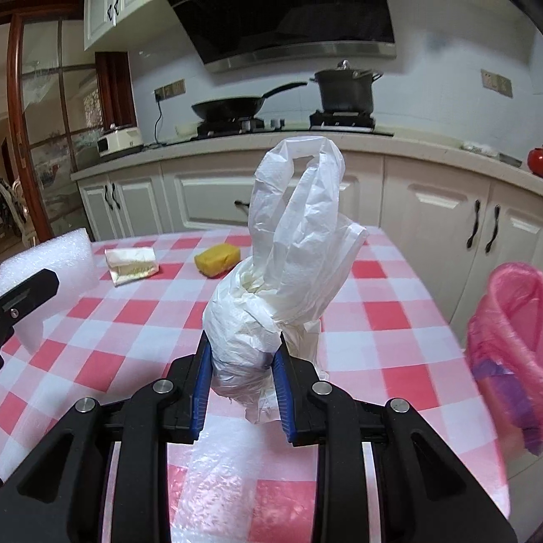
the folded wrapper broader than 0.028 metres yes
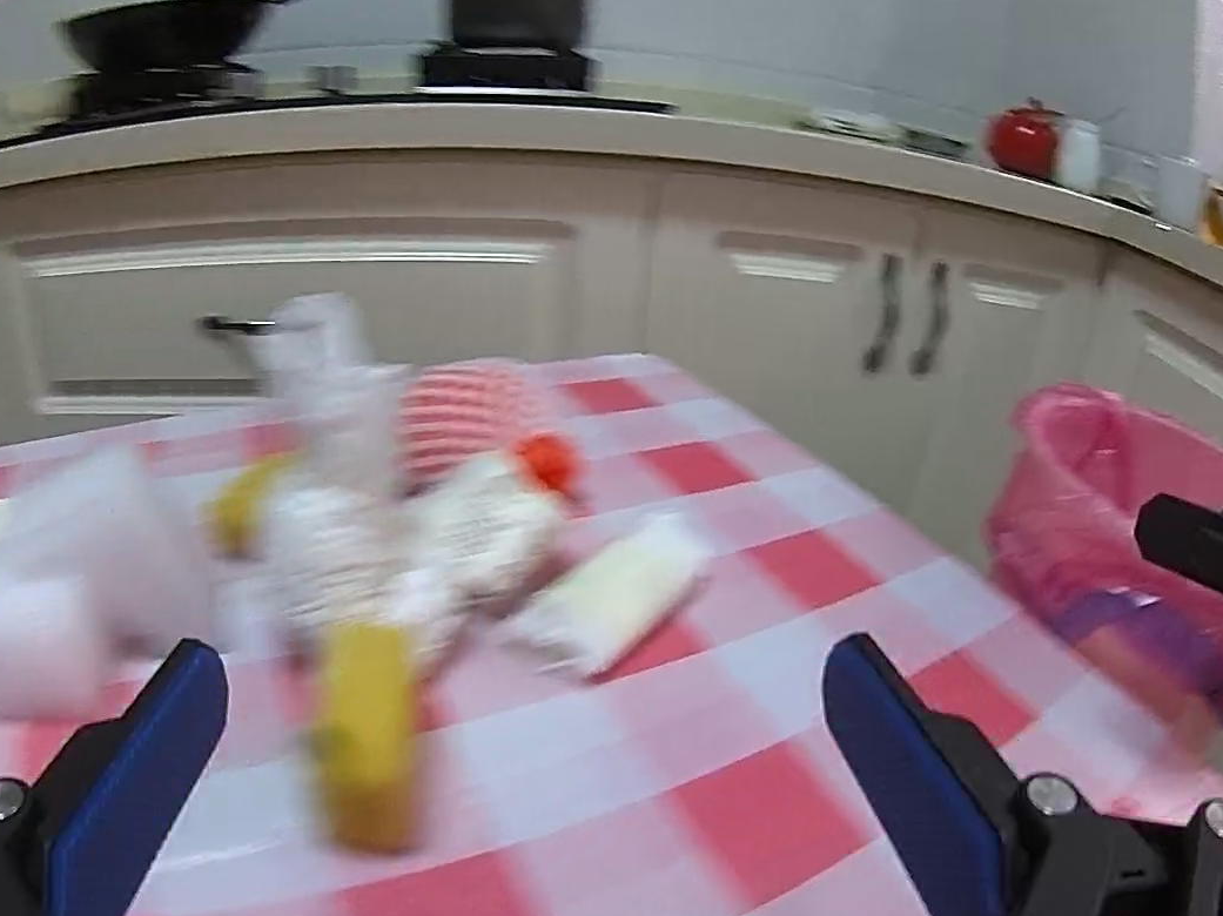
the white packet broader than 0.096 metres no
